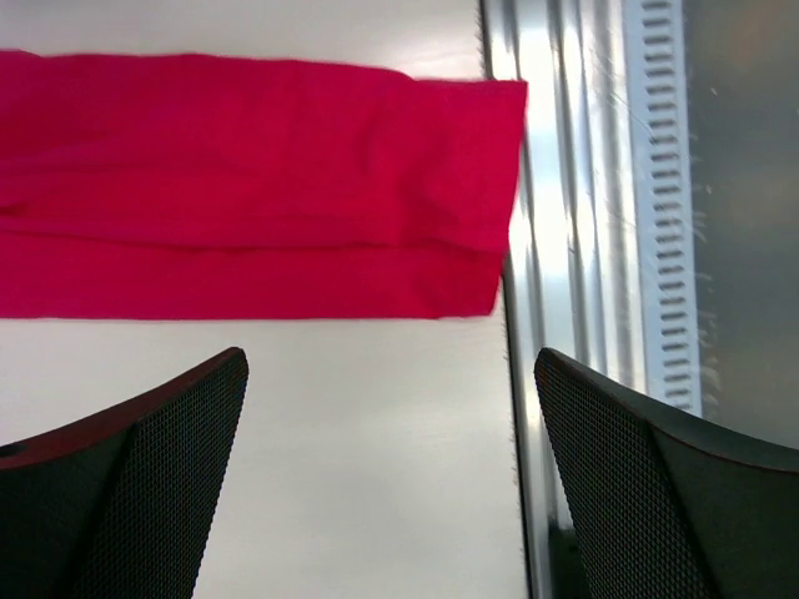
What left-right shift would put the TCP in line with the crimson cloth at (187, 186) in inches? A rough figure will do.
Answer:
left by 5 inches
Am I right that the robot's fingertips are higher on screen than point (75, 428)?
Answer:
yes
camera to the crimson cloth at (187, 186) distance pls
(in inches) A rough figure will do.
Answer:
12 inches
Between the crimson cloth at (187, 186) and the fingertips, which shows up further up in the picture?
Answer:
the crimson cloth at (187, 186)
